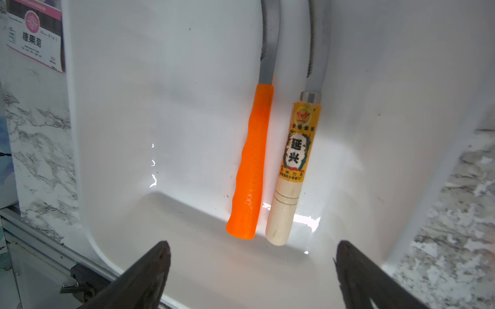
Tapping the white tray @ (164,60) on its right edge sends it which way, away from the centre or toward the centre of the image? away from the centre
If the gripper must move toward the wood-handled sickle @ (306,108), should it shift right or left in this view? right
Suppose a haze effect is added that grows stronger toward the bottom of the picture; which of the orange-handled sickle @ (246,200) or the wood-handled sickle @ (306,108) looks hazier? the orange-handled sickle
